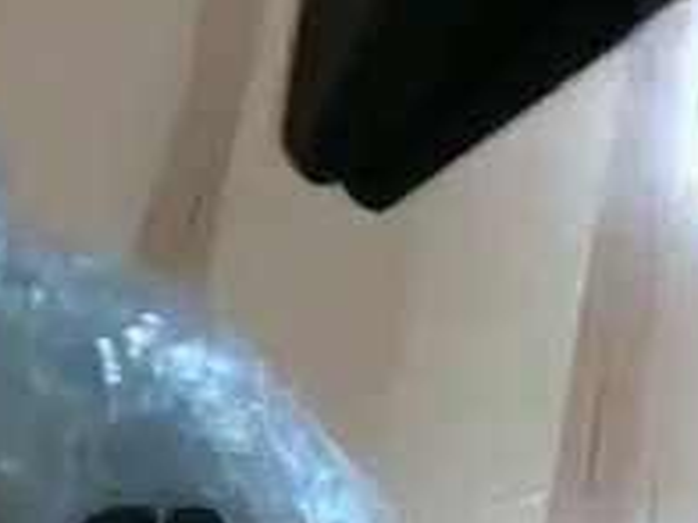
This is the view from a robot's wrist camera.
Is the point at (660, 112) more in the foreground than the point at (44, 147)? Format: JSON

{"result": false}

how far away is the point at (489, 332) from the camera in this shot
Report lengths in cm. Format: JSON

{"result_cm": 21.9}

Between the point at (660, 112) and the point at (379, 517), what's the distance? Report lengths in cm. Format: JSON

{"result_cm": 9.9}

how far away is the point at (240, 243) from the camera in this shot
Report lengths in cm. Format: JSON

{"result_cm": 19.3}

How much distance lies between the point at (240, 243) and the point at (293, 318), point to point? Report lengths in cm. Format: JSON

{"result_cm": 1.6}

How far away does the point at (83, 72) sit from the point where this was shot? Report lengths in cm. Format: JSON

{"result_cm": 18.1}

